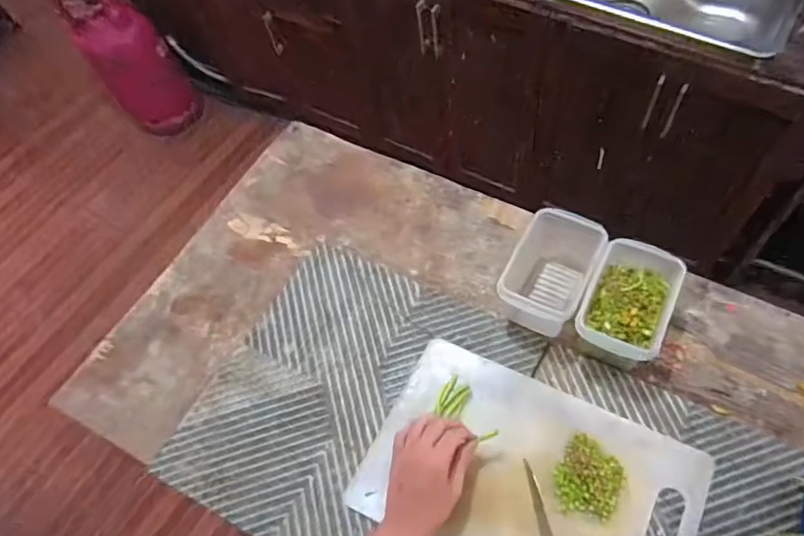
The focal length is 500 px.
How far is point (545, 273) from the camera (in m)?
0.654
